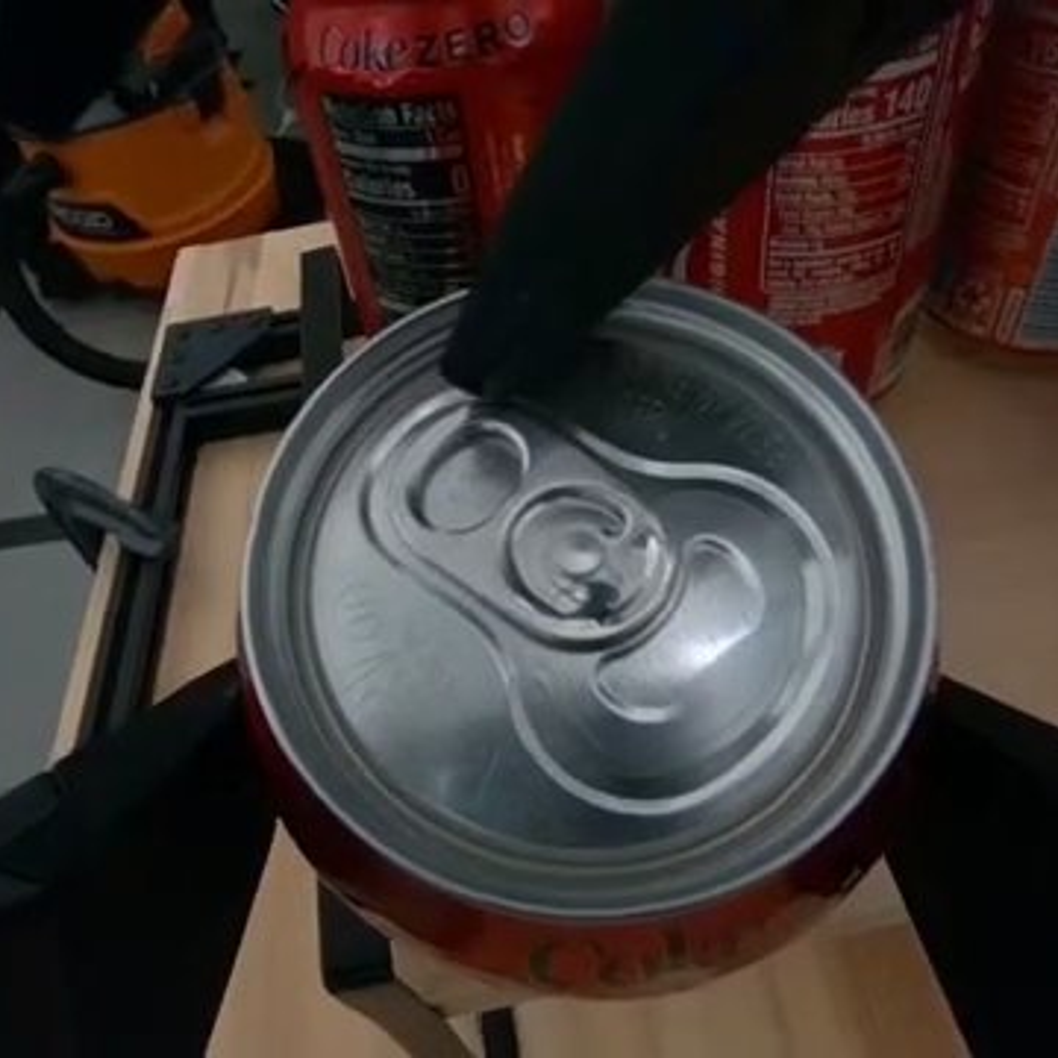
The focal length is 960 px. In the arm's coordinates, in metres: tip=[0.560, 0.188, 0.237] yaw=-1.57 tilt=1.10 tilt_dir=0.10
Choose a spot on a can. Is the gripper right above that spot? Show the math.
Can: pixel (589, 601)
Where the gripper would land: (576, 703)
Gap right in the image: about 0.004 m
Gap up in the image: about -0.008 m (measured in the arm's xy plane; from this camera angle, the point appears above the landing spot)
Image right, in the arm's axes = (cos(yaw), sin(yaw)) = (cos(-1.57), sin(-1.57)) = (0.001, -1.000)
Image up, in the arm's axes = (-sin(yaw), cos(yaw)) = (1.000, 0.001)
Move = gap right * image right + gap up * image up = 0.004 * (0.001, -1.000) + (-0.008) * (1.000, 0.001) = (-0.008, -0.004) m
Target = tip + move = (0.560, 0.188) + (-0.008, -0.004) = (0.552, 0.184) m
Length of the move = sqrt((-0.008)^2 + (-0.004)^2) = 0.009 m
Lined up (within 0.02 m)? 0.009 < 0.02, so yes
